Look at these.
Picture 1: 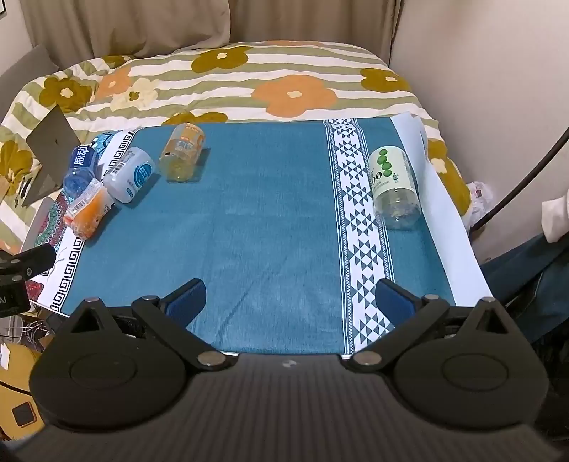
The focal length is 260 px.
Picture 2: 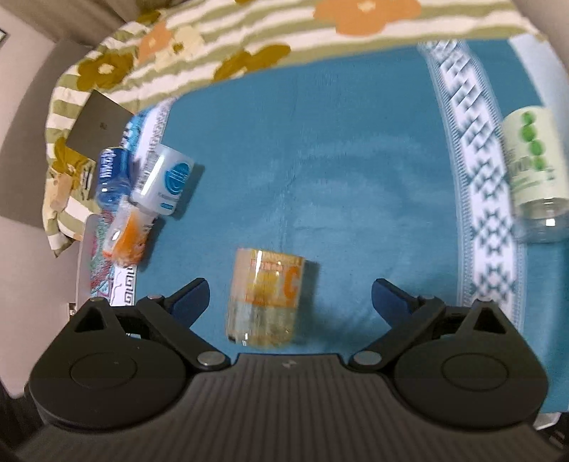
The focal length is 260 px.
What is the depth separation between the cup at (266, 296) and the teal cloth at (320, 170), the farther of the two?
2.8 in

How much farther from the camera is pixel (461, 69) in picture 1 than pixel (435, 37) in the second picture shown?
11.3 in

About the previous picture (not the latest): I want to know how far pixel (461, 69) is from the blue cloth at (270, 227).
37.2 in

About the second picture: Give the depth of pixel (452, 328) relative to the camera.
3.1 in

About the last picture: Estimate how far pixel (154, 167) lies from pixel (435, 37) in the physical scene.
24.2 in

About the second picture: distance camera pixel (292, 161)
10.9 in

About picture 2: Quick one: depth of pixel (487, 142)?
7.9 in

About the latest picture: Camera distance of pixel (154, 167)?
10.9 in

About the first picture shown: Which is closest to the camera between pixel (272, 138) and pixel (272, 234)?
pixel (272, 234)

